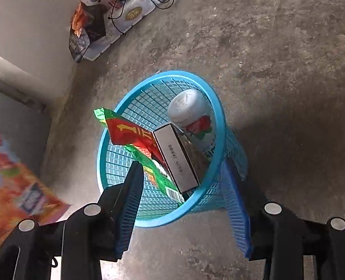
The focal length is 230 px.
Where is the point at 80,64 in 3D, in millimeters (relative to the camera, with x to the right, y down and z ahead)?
(-539, -425, 1204)

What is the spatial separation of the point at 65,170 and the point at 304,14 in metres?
1.049

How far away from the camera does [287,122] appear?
429 mm

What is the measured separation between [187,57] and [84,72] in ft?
2.268

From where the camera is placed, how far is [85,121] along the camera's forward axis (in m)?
0.931

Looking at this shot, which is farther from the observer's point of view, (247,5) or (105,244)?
(247,5)

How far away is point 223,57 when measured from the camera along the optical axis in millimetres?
588

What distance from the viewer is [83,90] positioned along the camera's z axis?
1.054m

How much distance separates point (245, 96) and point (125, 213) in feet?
1.571

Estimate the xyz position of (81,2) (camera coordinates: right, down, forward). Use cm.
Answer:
(-47.3, -67.8, 93.5)

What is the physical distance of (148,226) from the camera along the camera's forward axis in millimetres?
290

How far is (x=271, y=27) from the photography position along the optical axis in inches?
20.32

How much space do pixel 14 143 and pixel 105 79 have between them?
2.004 feet

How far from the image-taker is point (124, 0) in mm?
919

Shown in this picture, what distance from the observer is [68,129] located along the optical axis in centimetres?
102.1

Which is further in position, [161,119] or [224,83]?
[224,83]

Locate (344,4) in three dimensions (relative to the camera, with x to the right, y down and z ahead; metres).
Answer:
(0.452, -0.338, 0.389)

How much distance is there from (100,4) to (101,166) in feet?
3.037

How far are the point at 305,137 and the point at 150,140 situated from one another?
308mm

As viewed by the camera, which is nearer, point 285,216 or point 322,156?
point 285,216

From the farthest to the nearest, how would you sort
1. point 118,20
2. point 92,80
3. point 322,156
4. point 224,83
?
point 92,80
point 118,20
point 224,83
point 322,156

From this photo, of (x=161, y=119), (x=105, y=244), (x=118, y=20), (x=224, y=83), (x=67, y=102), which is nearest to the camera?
(x=105, y=244)

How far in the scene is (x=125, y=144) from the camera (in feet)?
0.926
